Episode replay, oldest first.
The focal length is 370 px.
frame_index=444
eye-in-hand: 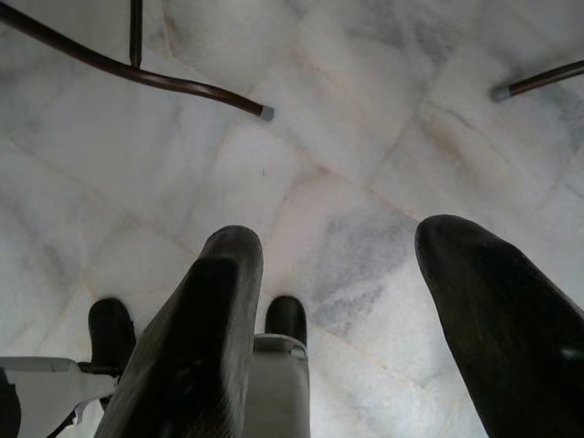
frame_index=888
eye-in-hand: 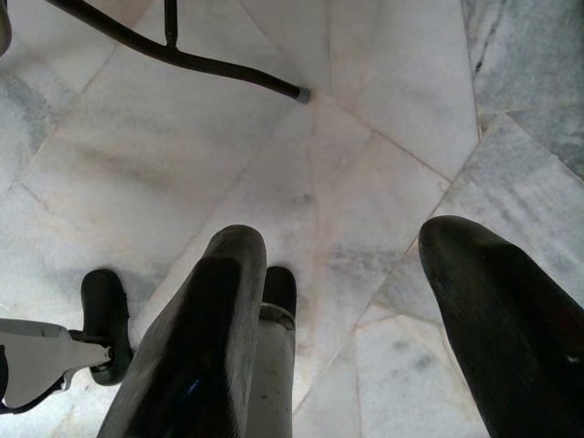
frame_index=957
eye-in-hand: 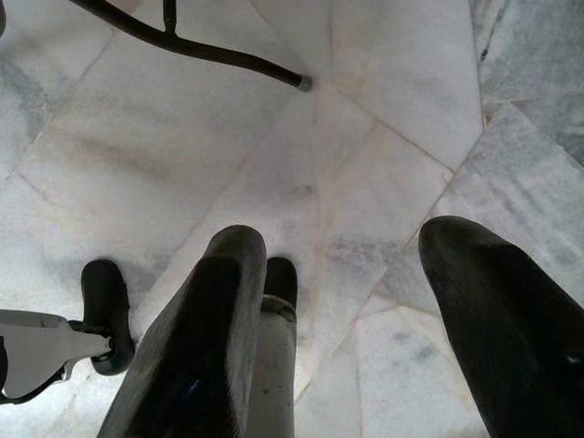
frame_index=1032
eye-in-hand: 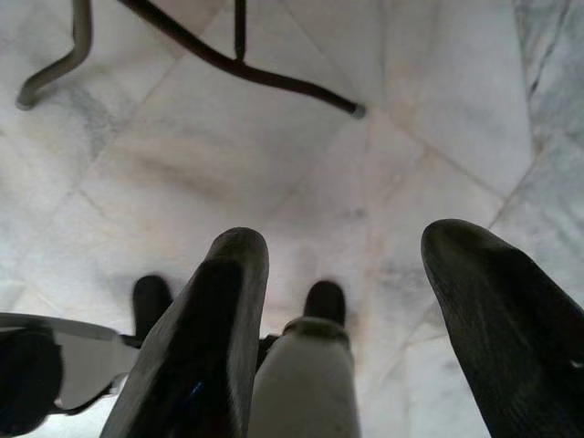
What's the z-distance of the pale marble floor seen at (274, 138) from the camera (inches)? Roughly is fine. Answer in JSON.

{"result_in": 27}

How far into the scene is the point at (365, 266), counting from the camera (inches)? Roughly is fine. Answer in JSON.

{"result_in": 26}

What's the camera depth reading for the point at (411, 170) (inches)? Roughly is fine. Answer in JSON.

{"result_in": 26}

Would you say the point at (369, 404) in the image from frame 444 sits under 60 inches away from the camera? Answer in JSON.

{"result": true}

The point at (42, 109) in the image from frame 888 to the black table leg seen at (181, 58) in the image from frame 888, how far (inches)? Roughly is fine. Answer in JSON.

{"result_in": 13}

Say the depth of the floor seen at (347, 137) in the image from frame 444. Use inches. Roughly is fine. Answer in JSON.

{"result_in": 27}

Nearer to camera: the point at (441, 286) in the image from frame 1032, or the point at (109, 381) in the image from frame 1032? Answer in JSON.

{"result": "point at (441, 286) in the image from frame 1032"}

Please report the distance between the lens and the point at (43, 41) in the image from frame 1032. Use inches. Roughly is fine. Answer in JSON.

{"result_in": 28}

